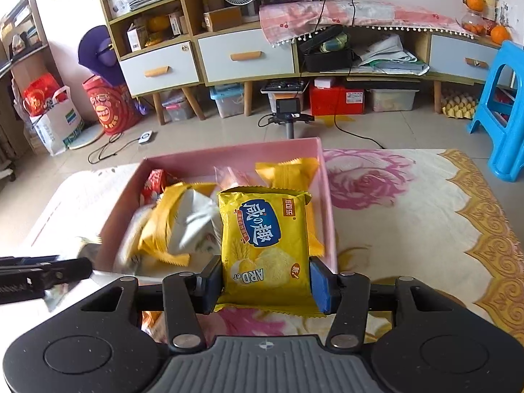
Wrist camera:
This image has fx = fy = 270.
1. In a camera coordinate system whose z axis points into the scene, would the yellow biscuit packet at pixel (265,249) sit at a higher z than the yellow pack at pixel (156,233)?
No
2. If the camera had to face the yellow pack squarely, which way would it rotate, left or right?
Left
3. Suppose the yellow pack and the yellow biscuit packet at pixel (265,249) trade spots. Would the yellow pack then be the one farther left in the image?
No
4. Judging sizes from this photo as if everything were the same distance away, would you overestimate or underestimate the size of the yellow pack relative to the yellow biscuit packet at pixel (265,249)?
Underestimate
